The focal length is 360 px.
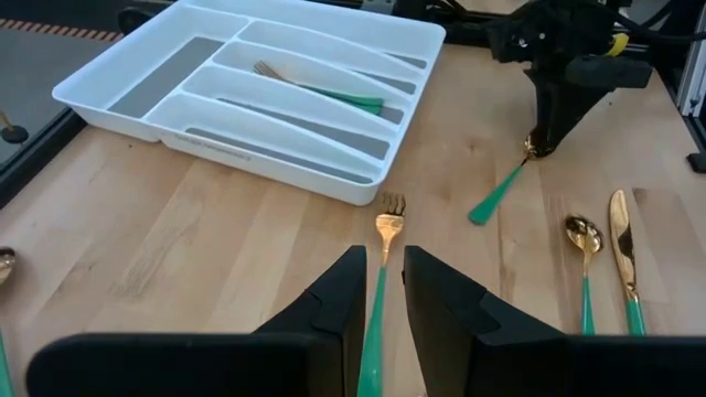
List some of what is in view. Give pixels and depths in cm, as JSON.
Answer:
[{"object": "gold fork", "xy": [383, 265], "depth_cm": 31.8}]

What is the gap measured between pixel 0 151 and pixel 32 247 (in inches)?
60.18

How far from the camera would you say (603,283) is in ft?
1.016

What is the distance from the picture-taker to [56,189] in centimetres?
37.2

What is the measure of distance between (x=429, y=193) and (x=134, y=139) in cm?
34.7

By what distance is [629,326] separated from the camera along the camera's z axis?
0.287 m

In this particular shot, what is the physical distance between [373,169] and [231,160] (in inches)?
5.85

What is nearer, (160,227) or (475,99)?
(160,227)

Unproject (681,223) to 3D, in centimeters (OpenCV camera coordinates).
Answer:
(32.1, 2.1, 34.9)

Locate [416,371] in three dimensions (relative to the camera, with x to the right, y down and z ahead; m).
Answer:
(0.045, 0.127, 0.267)

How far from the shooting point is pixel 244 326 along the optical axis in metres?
0.287

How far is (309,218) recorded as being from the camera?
35.1 centimetres

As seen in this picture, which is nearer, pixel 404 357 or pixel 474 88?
pixel 404 357

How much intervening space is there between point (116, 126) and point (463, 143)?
397 mm

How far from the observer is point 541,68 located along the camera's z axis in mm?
348

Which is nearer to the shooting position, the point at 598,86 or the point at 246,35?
the point at 598,86

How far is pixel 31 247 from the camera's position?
0.330m

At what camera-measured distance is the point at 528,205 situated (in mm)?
362
